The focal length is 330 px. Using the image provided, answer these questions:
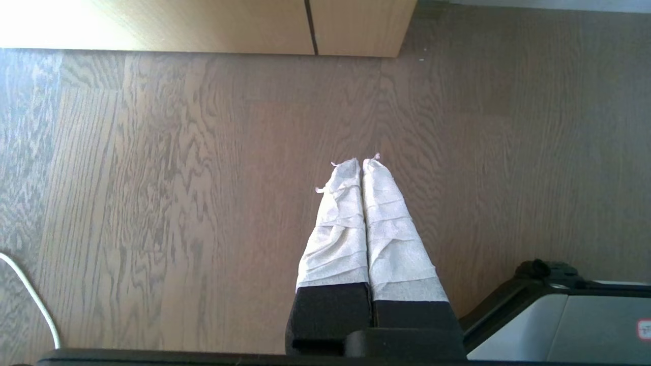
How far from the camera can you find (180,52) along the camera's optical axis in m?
0.65

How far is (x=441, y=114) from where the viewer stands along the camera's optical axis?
63.3 centimetres

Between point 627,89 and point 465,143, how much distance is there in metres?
0.32

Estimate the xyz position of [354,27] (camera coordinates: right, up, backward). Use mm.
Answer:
(44, 259, -533)

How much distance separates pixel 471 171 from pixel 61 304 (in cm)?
83.2

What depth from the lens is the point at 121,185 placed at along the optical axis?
643 millimetres

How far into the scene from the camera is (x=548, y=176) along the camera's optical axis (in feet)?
2.01

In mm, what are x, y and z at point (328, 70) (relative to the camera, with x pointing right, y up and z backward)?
(2, 228, -648)

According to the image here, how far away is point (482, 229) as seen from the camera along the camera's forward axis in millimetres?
613

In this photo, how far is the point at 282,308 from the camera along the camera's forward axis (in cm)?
61.8

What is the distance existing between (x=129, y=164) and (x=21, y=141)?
0.768 ft

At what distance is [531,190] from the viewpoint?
2.009 feet

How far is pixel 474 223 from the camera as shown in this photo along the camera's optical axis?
2.014ft

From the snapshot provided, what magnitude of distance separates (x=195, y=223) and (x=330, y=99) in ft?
1.17

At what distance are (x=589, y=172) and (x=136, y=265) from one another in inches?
34.43

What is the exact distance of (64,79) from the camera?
66.0 centimetres

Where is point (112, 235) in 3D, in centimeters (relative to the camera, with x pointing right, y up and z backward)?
(-41.9, -9.4, -63.9)

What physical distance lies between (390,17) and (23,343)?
2.947ft
